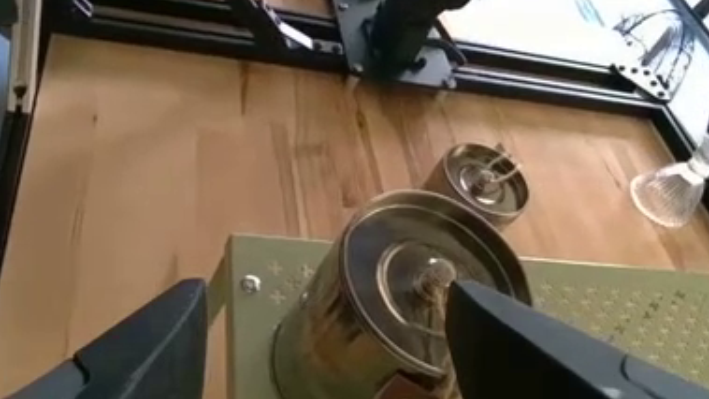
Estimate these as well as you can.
> Nearer to camera: the spot at column 315, row 229, or the spot at column 298, row 360?
the spot at column 298, row 360
> depth of the spot at column 436, row 171
510 millimeters
> Give me the direct distance from the spot at column 315, row 229 to the spot at column 298, row 360.
282 millimeters
> closest to cam between the spot at column 341, row 369 and the spot at column 659, row 339?
the spot at column 341, row 369
